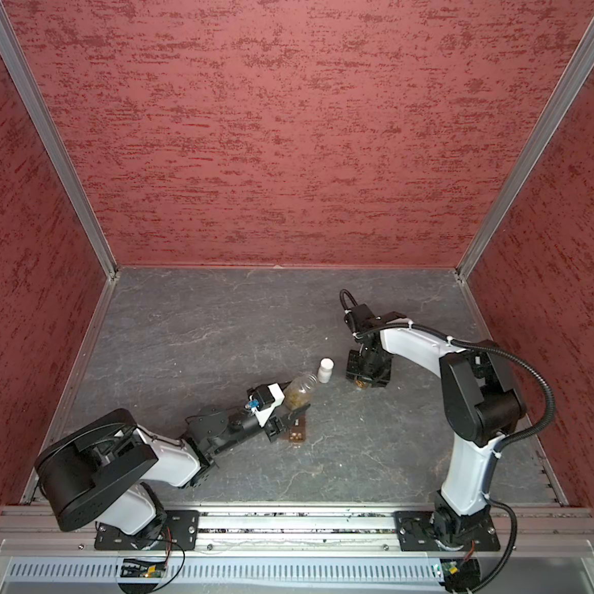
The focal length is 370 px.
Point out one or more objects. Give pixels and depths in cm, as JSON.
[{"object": "white slotted cable duct", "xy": [425, 568], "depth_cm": 72.3}]
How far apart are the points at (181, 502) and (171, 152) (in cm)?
83.4
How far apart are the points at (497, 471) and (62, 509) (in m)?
0.87
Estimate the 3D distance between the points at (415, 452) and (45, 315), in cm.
95.9
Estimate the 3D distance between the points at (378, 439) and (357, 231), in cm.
60.6
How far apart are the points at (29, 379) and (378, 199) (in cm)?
101.5
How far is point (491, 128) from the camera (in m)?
0.90
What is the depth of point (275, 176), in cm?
99.7
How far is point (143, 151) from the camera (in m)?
0.95
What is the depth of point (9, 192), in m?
0.80
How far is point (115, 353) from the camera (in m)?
1.04
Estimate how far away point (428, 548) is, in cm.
73.6
